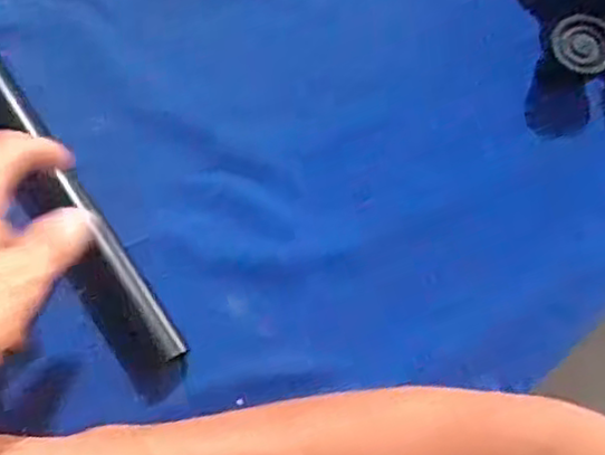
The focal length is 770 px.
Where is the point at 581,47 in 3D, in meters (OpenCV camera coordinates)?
(0.148, -0.097, 0.444)

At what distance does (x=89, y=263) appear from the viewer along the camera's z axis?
1.383 ft

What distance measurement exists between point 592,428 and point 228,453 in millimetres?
159

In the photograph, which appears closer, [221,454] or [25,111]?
[221,454]

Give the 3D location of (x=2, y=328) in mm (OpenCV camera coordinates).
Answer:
(-120, 40, 297)

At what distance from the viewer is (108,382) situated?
40.2 cm

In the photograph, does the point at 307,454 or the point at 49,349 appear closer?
the point at 307,454

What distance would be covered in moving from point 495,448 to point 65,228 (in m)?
0.210

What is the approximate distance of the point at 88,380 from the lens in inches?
15.80

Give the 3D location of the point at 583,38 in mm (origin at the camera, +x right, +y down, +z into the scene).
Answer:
(149, -101, 444)

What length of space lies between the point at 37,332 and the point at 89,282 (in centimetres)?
4.0

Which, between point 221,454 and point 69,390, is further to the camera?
point 69,390

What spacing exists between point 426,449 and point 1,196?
0.214 metres

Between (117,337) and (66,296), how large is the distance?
0.120 ft

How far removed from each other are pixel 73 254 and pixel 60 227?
0.053 ft

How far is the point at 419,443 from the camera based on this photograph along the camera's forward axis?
0.345 meters

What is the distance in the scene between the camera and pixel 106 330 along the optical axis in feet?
1.356

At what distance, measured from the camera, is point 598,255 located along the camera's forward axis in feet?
1.485

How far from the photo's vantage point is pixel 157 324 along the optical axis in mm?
400

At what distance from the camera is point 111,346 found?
0.410 metres

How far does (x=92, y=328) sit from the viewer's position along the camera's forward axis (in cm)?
41.2
